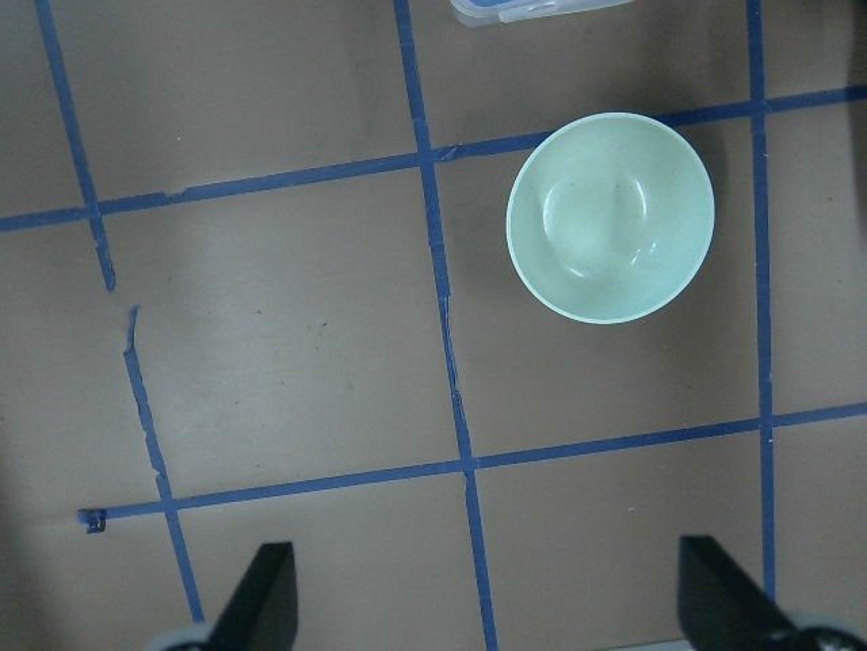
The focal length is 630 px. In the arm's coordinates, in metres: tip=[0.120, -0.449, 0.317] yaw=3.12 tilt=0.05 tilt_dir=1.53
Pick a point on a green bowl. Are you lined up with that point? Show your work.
Green bowl: at (610, 213)
Going straight down, the gripper lands at: (453, 332)
Offset right in the image ≈ 0.115 m
Offset up in the image ≈ 0.087 m
Image right, in the arm's axes = (cos(yaw), sin(yaw)) = (cos(3.12), sin(3.12)) = (-1.000, 0.022)
Image up, in the arm's axes = (-sin(yaw), cos(yaw)) = (-0.022, -1.000)
Move = offset right * image right + offset up * image up = 0.115 * (-1.000, 0.022) + 0.087 * (-0.022, -1.000) = (-0.117, -0.084) m
Goal = tip + move = (0.120, -0.449) + (-0.117, -0.084) = (0.003, -0.533) m
Distance to move = sqrt((-0.117)^2 + (-0.084)^2) = 0.144 m
Lined up (within 0.02 m)? 0.144 >= 0.02, so no
